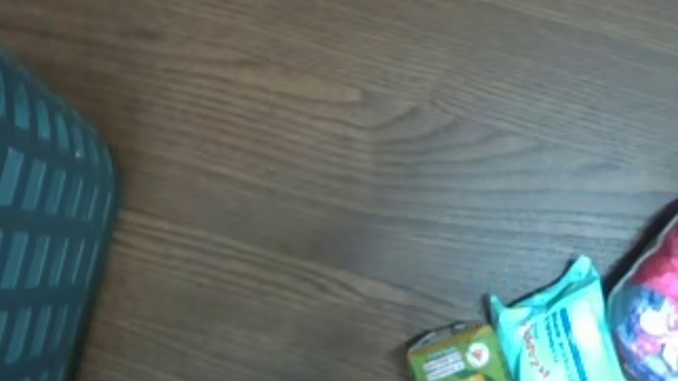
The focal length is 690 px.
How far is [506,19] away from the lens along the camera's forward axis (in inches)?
18.84

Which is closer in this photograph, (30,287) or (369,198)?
(30,287)

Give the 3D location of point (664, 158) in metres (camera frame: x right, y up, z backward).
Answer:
(0.229, 0.022, -0.451)

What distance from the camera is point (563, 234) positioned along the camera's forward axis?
1.485 ft

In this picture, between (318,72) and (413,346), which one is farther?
(318,72)

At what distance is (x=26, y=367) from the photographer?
38.7 cm

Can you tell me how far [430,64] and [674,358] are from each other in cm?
25.4

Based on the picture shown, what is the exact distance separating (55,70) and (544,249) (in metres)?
0.355

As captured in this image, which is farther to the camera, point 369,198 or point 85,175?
point 369,198

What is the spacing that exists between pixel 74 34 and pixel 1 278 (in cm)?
23.0

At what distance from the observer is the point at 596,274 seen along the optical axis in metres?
0.443

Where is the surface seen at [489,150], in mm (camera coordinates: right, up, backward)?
(105, 28, -467)

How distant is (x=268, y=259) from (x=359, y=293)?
0.064 metres

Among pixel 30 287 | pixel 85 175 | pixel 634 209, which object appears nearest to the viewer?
pixel 30 287

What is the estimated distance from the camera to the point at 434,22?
0.484 m

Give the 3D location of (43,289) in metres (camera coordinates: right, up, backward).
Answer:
(-0.148, -0.051, -0.388)

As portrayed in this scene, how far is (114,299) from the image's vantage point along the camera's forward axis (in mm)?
483

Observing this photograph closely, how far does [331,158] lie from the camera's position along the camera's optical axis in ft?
1.571

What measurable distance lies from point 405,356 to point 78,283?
202mm

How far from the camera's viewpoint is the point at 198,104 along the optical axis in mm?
495

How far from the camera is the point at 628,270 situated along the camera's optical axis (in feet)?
1.454

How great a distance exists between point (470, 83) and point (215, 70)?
177 millimetres

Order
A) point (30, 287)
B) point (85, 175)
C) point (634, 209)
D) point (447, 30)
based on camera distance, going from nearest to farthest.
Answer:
1. point (30, 287)
2. point (85, 175)
3. point (634, 209)
4. point (447, 30)
